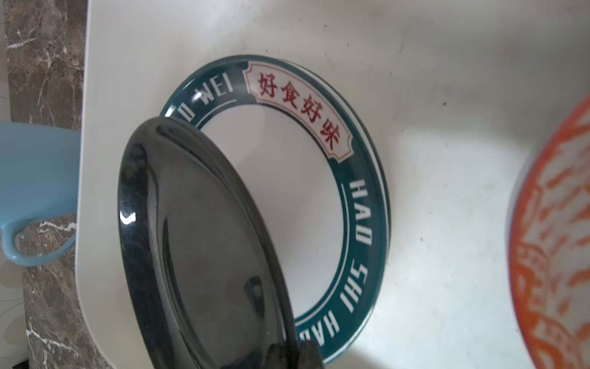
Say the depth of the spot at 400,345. 172 millimetres, roughly.
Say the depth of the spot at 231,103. 182 millimetres, roughly.
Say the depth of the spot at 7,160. 218 millimetres, roughly.
